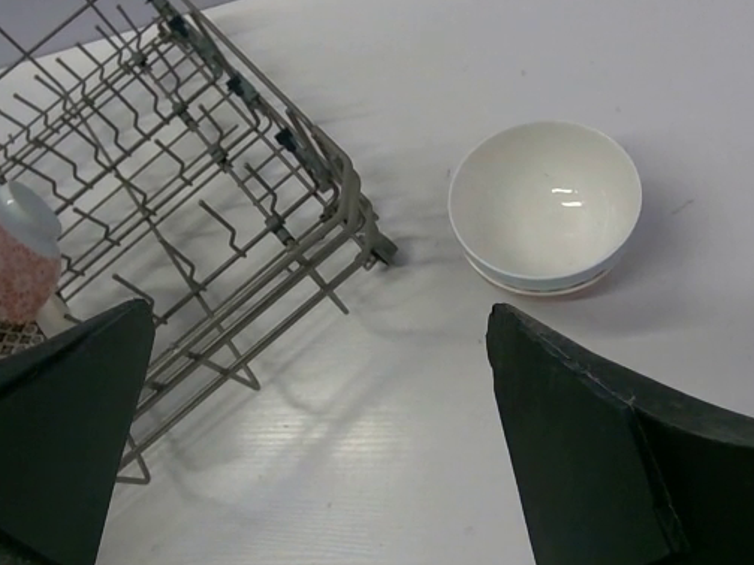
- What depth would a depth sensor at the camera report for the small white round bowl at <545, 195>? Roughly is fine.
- 434 mm
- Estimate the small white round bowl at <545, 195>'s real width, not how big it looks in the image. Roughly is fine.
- 115 mm
